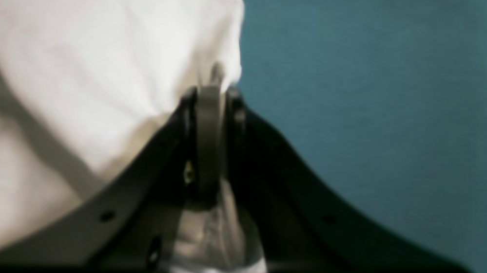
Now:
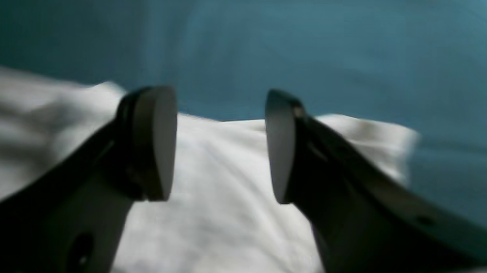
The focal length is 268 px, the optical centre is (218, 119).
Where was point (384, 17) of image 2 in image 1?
[399, 41]
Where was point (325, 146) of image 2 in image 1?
on the gripper
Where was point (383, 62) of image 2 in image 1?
[373, 154]
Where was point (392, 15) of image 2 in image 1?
[417, 39]
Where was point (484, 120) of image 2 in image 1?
out of view
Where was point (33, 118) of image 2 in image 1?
out of view
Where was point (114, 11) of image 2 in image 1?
out of view
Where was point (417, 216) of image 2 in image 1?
on the gripper
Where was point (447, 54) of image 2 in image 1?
out of view
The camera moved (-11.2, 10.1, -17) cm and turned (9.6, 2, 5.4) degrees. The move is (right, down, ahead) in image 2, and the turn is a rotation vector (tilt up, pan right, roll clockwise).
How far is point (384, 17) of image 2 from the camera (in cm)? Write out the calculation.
Same point in image 1: (399, 41)
Lens distortion: small
Corrected for the turn = (399, 41) rotated by (-9.6, -2, -5.4) degrees = (374, 74)
Shift in y = 74 - 17 = 57 px
Pixels from centre = 74 - 119 = -45 px
Depth = (focal length · move down - pixels from centre · move ahead) / shift = (268 · 10.1 - (-45) · (-17)) / 57 = (2706.8 - 765) / 57 = 1941.8 / 57 = 34.1 cm
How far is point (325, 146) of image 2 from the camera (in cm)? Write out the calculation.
Same point in image 1: it moves with the camera, so can't triangulate
Depth by eye ≈ 7.6 cm
